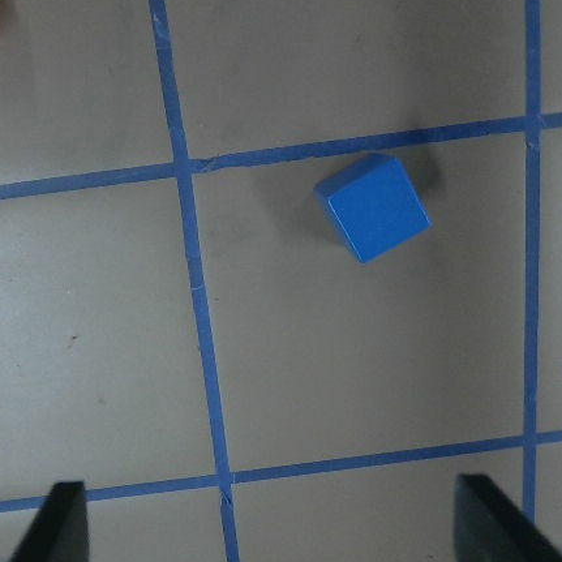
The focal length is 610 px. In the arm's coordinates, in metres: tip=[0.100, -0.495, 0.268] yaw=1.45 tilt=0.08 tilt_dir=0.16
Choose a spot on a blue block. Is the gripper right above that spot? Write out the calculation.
Blue block: pixel (372, 207)
Where the gripper would land: (230, 282)
Error right in the picture: about 0.085 m
Error up in the picture: about 0.055 m
Picture right, in the arm's axes = (cos(yaw), sin(yaw)) = (cos(1.45), sin(1.45)) = (0.121, 0.993)
Picture up, in the arm's axes = (-sin(yaw), cos(yaw)) = (-0.993, 0.121)
Move = error right * picture right + error up * picture up = 0.085 * (0.121, 0.993) + 0.055 * (-0.993, 0.121) = (-0.044, 0.091) m
Target = tip + move = (0.100, -0.495) + (-0.044, 0.091) = (0.056, -0.404) m
Length of the move = sqrt((-0.044)^2 + 0.091^2) = 0.101 m
Lined up (within 0.02 m)? 0.101 >= 0.02, so no
